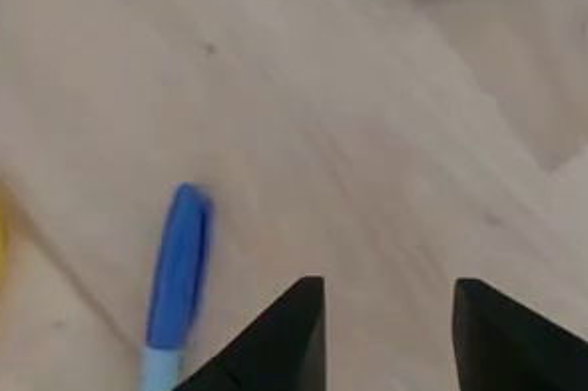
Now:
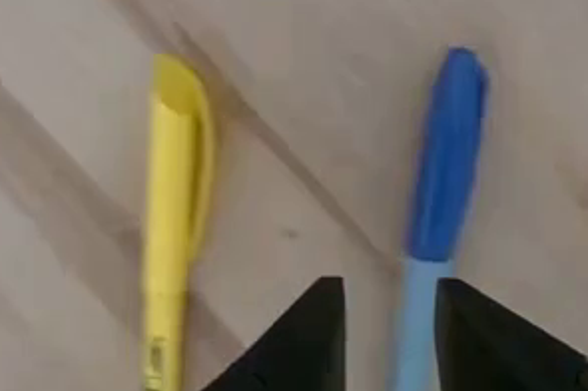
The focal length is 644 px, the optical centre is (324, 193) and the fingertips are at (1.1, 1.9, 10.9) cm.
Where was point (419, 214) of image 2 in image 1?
[153, 312]
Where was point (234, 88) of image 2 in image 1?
[20, 205]
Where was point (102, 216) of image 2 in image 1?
out of view
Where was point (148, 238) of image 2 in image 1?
out of view
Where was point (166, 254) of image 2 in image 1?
out of view
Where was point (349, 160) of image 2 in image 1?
[107, 267]
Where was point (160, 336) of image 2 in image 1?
out of view
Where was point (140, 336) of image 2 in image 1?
out of view
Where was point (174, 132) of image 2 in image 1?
out of view
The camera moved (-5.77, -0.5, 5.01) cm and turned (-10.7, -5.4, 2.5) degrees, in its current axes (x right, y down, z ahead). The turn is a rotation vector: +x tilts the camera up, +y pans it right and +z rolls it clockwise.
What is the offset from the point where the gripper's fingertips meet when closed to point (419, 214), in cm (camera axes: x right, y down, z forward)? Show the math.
In image 1: (153, 312)
Lens distortion: small
Without the rotation = (153, 312) rotated by (10.7, 5.4, -2.5) degrees = (222, 195)
Parallax in x = 222 - 419 = -197 px
Pixels from centre = 222 - 324 = -102 px
Depth = (focal length · move right - pixels from centre · move ahead) / parallax = (644 · (-5.77) - (-102) · 5.01) / (-197) = (-3715.88 - (-511.02)) / (-197) = -3204.86 / (-197) = 16.3 cm
Right of the camera = (x - centre x) · depth / focal length = (419 - 324) · 16.3 / 644 = 2.4 cm
Down from the camera = (y - centre y) · depth / focal length = (214 - 193) · 16.3 / 644 = 0.5 cm
Offset = (right, down, depth) - fingertips = (2.4, 0.5, 16.3) - (1.1, 1.9, 10.9) = (1.3, -1.4, 5.4) cm
Between the fingers? no
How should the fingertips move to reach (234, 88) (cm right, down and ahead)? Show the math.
In image 1: (20, 205)
Lens distortion: small
Without the rotation = (20, 205) rotated by (10.7, 5.4, -2.5) degrees = (86, 97)
Parallax in x = 86 - 234 = -148 px
Pixels from centre = 86 - 324 = -238 px
Depth = (focal length · move right - pixels from centre · move ahead) / parallax = (644 · (-5.77) - (-238) · 5.01) / (-148) = (-3715.88 - (-1192.38)) / (-148) = -2523.5 / (-148) = 17.1 cm
Right of the camera = (x - centre x) · depth / focal length = (234 - 324) · 17.1 / 644 = -2.4 cm
Down from the camera = (y - centre y) · depth / focal length = (88 - 193) · 17.1 / 644 = -2.8 cm
Offset = (right, down, depth) - fingertips = (-2.4, -2.8, 17.1) - (1.1, 1.9, 10.9) = (-3.5, -4.7, 6.2) cm
Between the fingers? no
